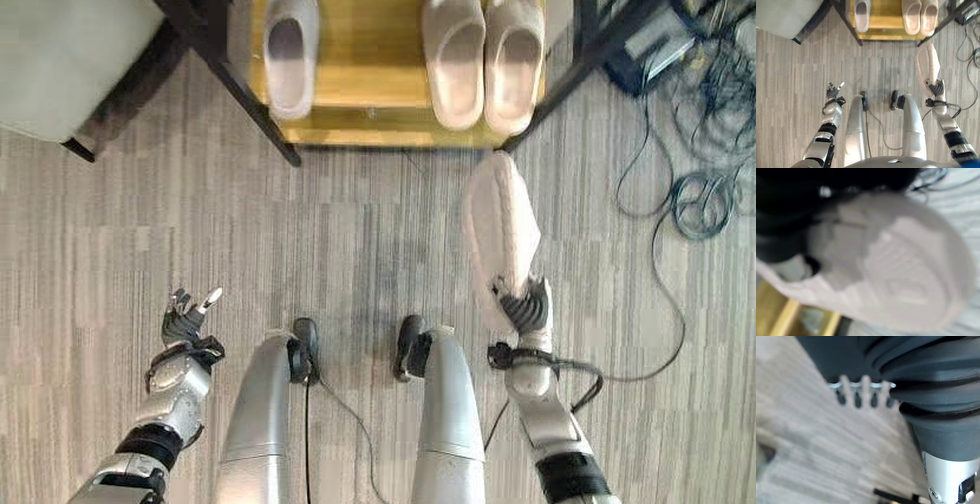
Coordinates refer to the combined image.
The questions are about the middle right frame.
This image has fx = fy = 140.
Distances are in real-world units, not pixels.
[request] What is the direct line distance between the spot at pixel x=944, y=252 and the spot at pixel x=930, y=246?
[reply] 8 millimeters
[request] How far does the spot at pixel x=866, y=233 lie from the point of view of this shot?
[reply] 71 millimeters
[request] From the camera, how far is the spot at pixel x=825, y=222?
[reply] 71 millimeters
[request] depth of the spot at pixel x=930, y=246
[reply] 69 millimeters
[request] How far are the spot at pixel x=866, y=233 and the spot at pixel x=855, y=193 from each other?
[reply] 23 millimeters
